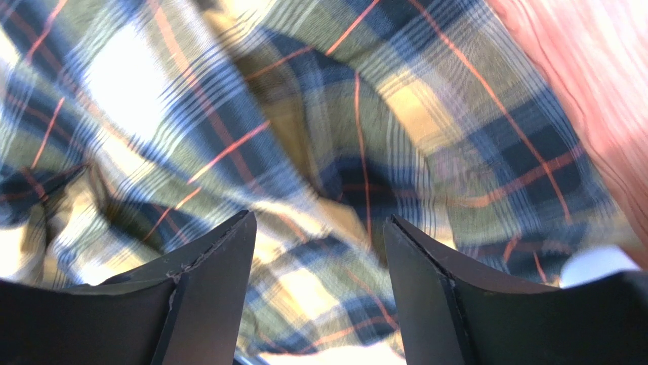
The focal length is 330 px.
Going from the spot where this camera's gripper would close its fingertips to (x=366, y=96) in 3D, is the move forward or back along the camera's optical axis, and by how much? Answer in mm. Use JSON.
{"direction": "forward", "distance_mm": 63}

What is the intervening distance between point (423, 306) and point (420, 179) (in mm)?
147

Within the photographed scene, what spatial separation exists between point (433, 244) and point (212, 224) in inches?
8.98

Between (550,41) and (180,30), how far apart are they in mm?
210

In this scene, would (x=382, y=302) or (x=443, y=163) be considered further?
(x=382, y=302)

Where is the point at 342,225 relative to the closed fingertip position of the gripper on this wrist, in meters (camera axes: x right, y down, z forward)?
(0.018, 0.016, 0.093)

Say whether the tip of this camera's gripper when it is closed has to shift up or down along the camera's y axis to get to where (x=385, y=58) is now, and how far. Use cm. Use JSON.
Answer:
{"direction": "up", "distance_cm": 9.2}

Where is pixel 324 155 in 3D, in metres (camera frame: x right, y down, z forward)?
(0.003, -0.019, 0.237)

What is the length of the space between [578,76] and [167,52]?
0.784ft

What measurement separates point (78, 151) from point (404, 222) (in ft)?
1.016

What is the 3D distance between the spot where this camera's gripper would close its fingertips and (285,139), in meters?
0.097

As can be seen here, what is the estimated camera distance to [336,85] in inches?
8.41

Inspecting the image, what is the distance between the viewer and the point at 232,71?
20.2 cm

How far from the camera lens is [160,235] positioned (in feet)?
1.019

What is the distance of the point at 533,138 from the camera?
18.7 cm

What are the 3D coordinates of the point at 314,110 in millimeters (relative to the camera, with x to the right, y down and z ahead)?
(-4, -49, 226)

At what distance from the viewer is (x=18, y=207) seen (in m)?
0.260

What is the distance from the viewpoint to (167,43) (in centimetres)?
19.8

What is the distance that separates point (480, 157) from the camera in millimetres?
204

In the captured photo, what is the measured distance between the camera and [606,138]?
189 millimetres

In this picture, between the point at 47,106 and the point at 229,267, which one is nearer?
the point at 229,267

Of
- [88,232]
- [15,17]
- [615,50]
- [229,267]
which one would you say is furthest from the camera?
[88,232]

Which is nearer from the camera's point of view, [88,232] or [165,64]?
[165,64]

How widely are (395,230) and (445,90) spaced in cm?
11.8

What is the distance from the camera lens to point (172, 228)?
0.996ft

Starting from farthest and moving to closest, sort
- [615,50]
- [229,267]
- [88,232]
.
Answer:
1. [88,232]
2. [615,50]
3. [229,267]

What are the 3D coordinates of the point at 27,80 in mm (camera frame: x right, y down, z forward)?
(-246, -85, 272)
